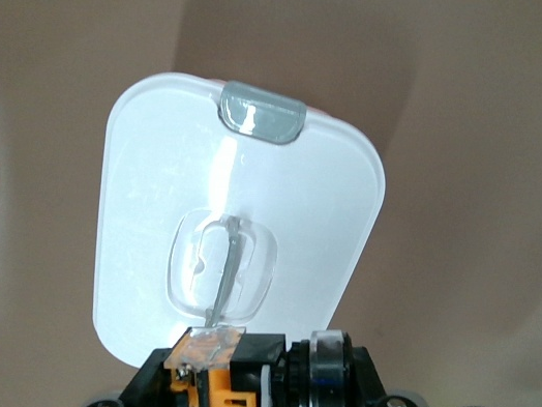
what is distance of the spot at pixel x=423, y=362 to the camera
0.625 metres.
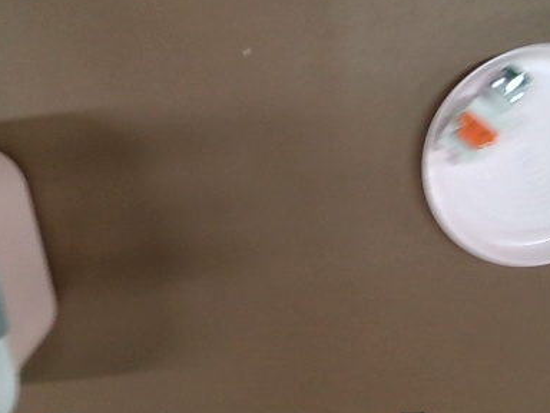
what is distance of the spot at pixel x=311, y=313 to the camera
0.522 metres.
